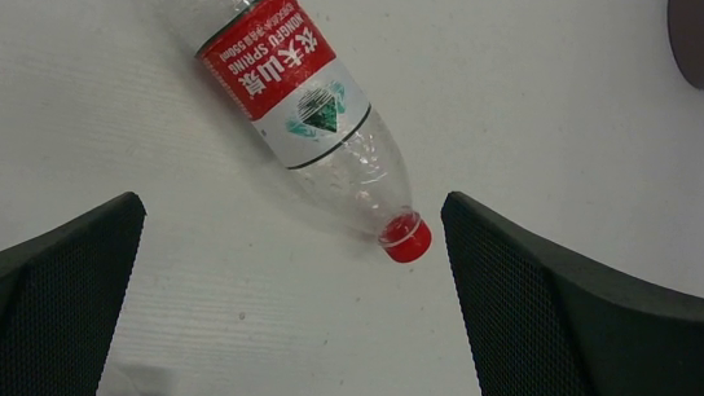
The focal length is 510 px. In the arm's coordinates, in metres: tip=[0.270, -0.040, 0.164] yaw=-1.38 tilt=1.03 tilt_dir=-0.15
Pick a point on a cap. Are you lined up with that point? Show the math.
Cap: pixel (407, 236)
Going straight down, the gripper lands at: (159, 208)
Offset right in the image ≈ 0.144 m
Offset up in the image ≈ -0.018 m
Image right, in the arm's axes = (cos(yaw), sin(yaw)) = (cos(-1.38), sin(-1.38)) = (0.190, -0.982)
Image up, in the arm's axes = (-sin(yaw), cos(yaw)) = (0.982, 0.190)
Move = offset right * image right + offset up * image up = 0.144 * (0.190, -0.982) + (-0.018) * (0.982, 0.190) = (0.010, -0.145) m
New position = tip + move = (0.270, -0.040) + (0.010, -0.145) = (0.280, -0.185) m
Distance to move = sqrt(0.010^2 + (-0.145)^2) = 0.145 m
Lined up (within 0.02 m)? 0.145 >= 0.02, so no
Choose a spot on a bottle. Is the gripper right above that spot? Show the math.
Bottle: pixel (225, 1)
Going straight down, the gripper lands at: (159, 208)
Offset right in the image ≈ 0.015 m
Offset up in the image ≈ 0.103 m
Image right, in the arm's axes = (cos(yaw), sin(yaw)) = (cos(-1.38), sin(-1.38)) = (0.190, -0.982)
Image up, in the arm's axes = (-sin(yaw), cos(yaw)) = (0.982, 0.190)
Move = offset right * image right + offset up * image up = 0.015 * (0.190, -0.982) + 0.103 * (0.982, 0.190) = (0.104, 0.005) m
New position = tip + move = (0.270, -0.040) + (0.104, 0.005) = (0.374, -0.035) m
Distance to move = sqrt(0.104^2 + 0.005^2) = 0.104 m
Lined up (within 0.02 m)? 0.104 >= 0.02, so no
